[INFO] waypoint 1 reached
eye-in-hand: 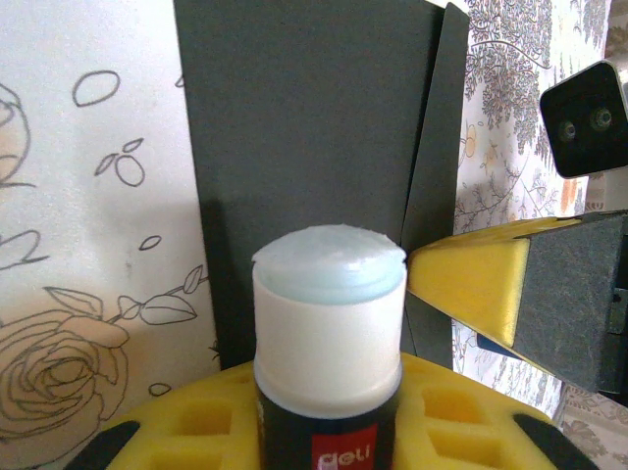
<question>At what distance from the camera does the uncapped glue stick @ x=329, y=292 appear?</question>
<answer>Roughly 5.1 centimetres.</answer>
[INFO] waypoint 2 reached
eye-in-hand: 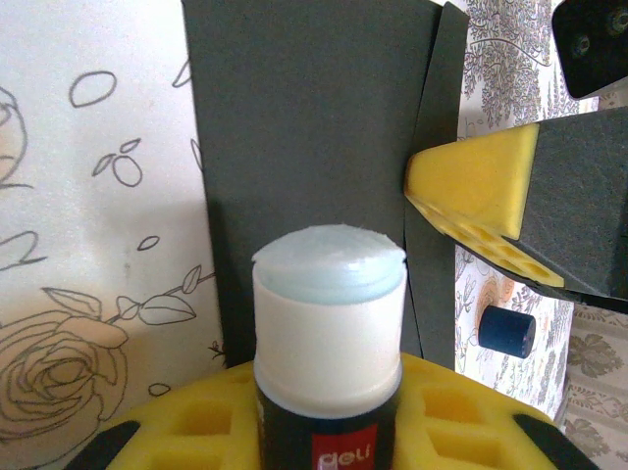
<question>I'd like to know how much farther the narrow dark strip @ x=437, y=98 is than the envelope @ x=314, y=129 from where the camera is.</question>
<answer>Around 4.6 centimetres deeper.</answer>
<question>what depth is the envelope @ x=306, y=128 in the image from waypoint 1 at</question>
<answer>Maybe 9.6 centimetres.</answer>
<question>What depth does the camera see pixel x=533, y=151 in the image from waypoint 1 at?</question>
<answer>It's 26.2 centimetres away.</answer>
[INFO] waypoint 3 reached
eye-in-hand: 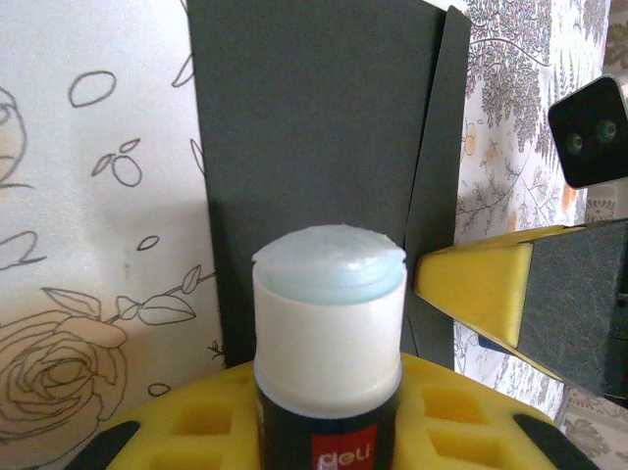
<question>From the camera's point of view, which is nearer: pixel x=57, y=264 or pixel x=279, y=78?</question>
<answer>Pixel x=57, y=264 is the nearer one.</answer>
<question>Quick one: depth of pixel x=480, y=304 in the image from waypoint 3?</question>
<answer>Approximately 13.1 centimetres.</answer>
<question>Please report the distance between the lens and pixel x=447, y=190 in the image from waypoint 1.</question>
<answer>Somewhere near 16.2 centimetres.</answer>
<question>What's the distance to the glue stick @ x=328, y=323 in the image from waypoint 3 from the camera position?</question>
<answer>It's roughly 5.0 centimetres from the lens.</answer>
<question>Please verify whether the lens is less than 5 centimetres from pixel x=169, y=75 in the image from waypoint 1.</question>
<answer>no</answer>
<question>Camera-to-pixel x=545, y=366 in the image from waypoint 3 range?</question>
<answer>About 12.5 centimetres from the camera.</answer>
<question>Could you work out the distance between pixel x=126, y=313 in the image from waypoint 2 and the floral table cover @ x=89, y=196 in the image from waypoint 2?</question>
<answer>Just about 2.2 centimetres.</answer>
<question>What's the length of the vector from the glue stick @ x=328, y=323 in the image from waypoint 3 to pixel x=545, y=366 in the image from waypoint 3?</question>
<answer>Somewhere around 11.0 centimetres.</answer>
